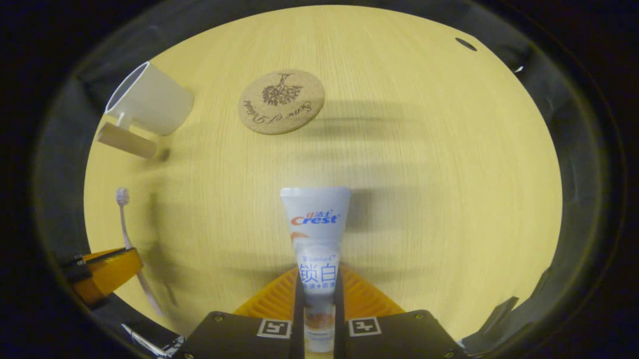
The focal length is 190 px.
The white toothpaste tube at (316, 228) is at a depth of 11.5 cm.
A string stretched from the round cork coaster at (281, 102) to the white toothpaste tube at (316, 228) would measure 15.0 cm.
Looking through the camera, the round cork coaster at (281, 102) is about 18.3 cm away.
